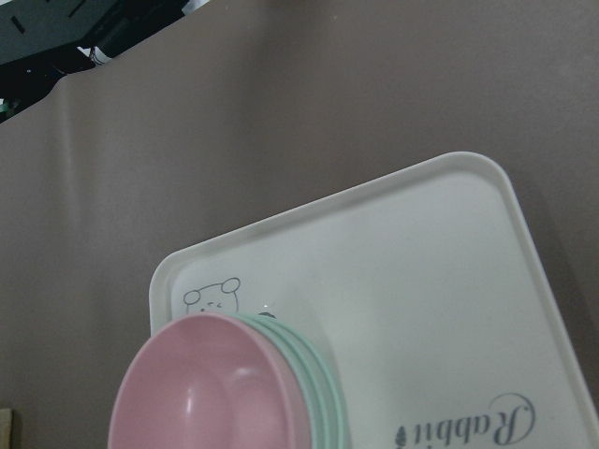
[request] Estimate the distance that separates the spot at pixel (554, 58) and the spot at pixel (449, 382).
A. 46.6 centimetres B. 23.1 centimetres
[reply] B.
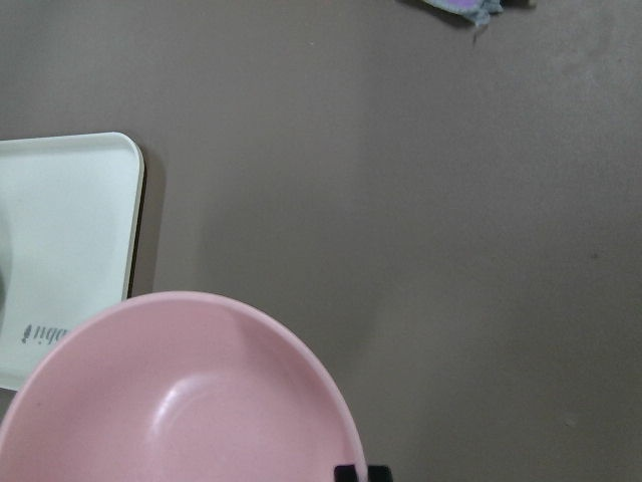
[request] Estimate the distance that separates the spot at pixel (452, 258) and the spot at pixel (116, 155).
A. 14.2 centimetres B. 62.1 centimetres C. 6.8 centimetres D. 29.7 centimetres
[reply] D.
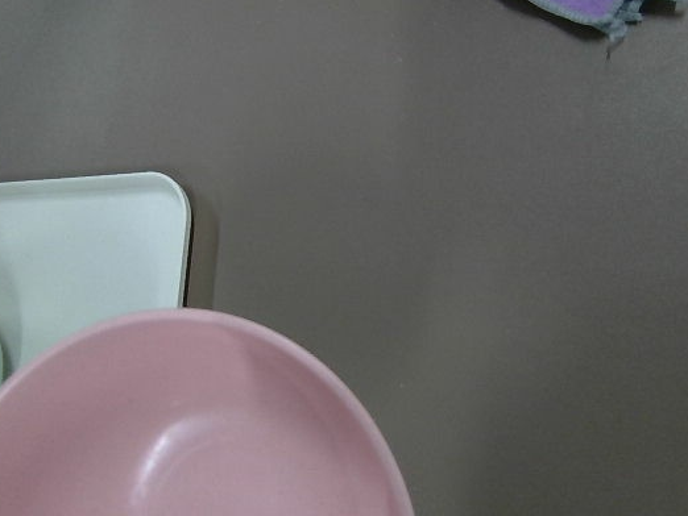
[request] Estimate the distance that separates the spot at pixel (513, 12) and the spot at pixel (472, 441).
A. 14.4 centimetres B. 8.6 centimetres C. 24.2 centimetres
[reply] C.
